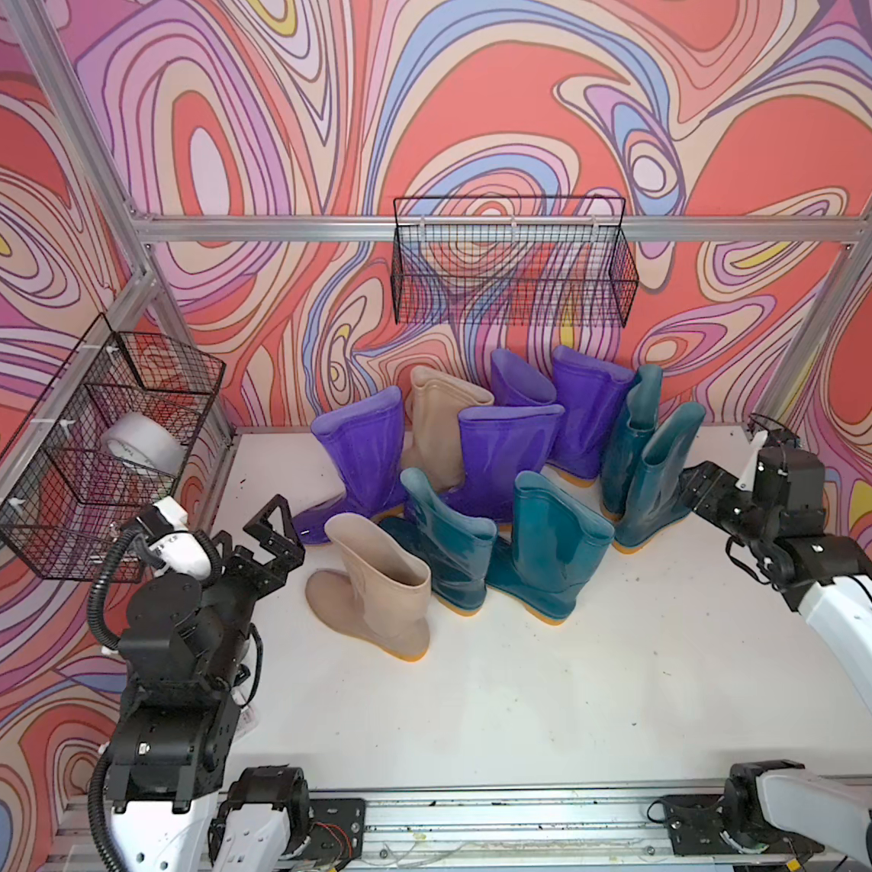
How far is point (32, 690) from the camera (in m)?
0.720
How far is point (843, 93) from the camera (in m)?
0.792
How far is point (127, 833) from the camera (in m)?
0.415
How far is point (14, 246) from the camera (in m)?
0.689
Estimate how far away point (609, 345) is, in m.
1.119
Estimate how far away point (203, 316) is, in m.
1.040
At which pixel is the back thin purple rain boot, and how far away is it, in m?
(515, 380), 0.982 m
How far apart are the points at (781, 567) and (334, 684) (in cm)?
68.2
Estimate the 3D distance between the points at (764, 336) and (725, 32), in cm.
52.7
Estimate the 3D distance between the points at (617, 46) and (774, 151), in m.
0.287
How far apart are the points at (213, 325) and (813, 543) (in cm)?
103.0
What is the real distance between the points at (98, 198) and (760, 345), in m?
1.184
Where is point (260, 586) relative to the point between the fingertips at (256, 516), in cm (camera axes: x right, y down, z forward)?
3.1, 6.7, -7.1
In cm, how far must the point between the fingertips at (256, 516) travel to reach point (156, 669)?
23.1
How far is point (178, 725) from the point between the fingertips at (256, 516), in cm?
25.0
